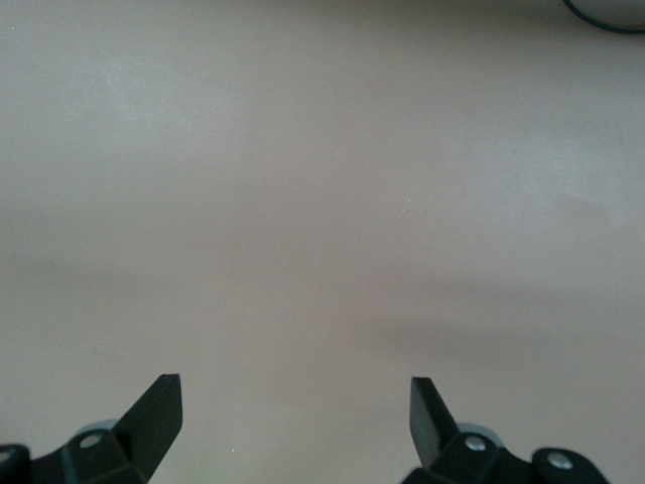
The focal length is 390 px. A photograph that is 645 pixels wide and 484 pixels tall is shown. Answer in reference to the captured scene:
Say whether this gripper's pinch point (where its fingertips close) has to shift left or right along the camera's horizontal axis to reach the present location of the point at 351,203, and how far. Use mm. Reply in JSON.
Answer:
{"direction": "right", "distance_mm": 49}

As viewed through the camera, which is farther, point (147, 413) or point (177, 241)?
point (177, 241)

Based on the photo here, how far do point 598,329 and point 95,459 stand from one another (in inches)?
27.31

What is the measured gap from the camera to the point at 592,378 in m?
0.60

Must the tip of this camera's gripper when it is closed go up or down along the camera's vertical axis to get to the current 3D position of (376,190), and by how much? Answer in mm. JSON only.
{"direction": "up", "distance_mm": 137}

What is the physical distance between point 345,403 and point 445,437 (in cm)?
53.6

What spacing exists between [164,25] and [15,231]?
36.7 centimetres

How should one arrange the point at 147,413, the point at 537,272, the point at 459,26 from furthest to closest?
1. the point at 537,272
2. the point at 459,26
3. the point at 147,413

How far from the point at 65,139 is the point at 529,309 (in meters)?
0.72

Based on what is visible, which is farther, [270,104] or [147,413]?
[270,104]

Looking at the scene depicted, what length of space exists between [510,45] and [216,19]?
40.5 centimetres

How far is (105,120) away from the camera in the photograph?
54.4 centimetres

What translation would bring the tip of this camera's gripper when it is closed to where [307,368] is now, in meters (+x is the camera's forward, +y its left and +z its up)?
(0.439, 0.016, -0.133)

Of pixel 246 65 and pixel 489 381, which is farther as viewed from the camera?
pixel 489 381

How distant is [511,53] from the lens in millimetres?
535

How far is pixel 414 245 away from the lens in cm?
57.5

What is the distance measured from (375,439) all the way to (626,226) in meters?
0.50

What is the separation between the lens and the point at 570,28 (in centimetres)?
53.1

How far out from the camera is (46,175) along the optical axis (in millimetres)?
555

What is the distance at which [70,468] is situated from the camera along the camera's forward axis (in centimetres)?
9.6

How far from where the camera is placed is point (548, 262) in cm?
58.0

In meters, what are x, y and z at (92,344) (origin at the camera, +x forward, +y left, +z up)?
(0.596, 0.359, -0.155)

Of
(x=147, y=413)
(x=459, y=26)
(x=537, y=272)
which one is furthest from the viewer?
(x=537, y=272)

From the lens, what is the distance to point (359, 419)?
61.6cm

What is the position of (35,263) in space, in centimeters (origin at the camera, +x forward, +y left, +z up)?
(57.5, 43.1, -3.0)

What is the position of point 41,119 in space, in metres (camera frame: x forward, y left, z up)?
(0.542, 0.398, 0.174)

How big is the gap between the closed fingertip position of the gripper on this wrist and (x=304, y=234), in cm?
41.4
